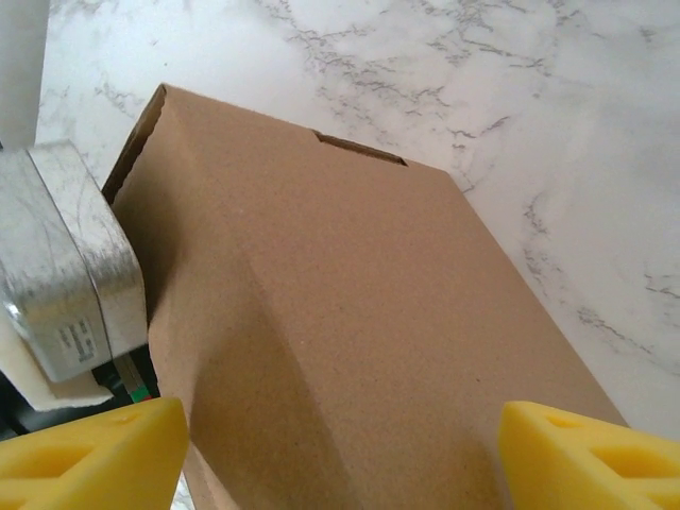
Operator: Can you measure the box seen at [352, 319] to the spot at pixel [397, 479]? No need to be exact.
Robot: 3 cm
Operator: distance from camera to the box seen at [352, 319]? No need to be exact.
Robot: 10 cm
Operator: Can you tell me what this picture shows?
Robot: A close-up view of a plain brown cardboard box on a white marble-look surface, with a silver metallic object at the left and yellow gripper fingers at the bottom corners.
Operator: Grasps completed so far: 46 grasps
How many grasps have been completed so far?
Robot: So far, 46 grasps have been completed.
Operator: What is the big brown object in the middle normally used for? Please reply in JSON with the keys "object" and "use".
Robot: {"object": "cardboard box", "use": "packing, storing or shipping items"}
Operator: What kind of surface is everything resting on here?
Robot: A white, marble-patterned surface with grey veins
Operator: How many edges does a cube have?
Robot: A cube has 12 edges.
